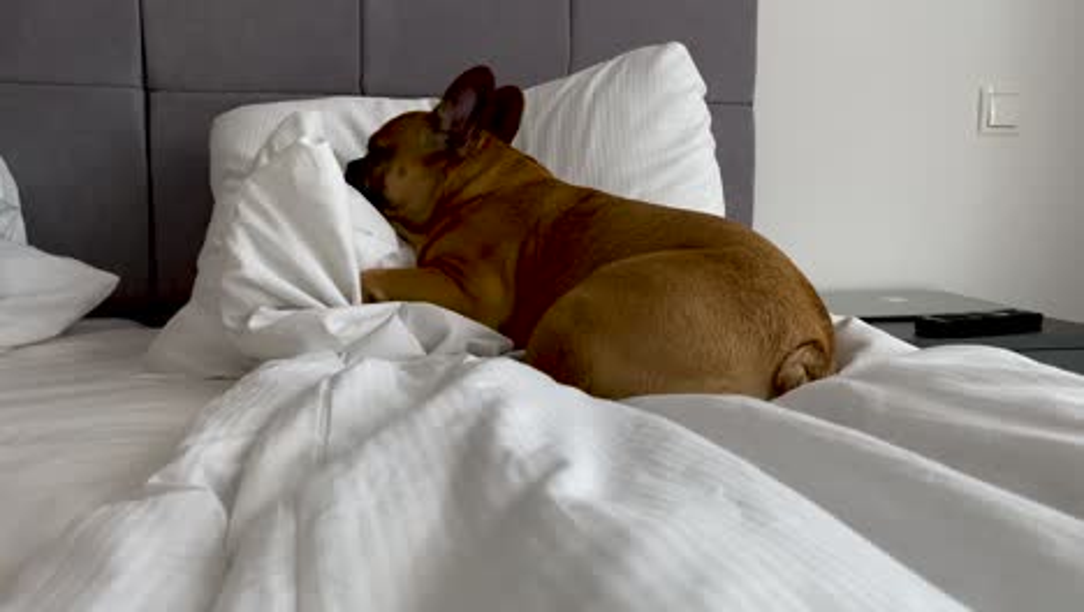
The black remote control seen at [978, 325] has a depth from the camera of 210cm.
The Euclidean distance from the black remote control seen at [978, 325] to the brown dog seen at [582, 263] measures 58cm.
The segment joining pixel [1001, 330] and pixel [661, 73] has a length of 55cm.
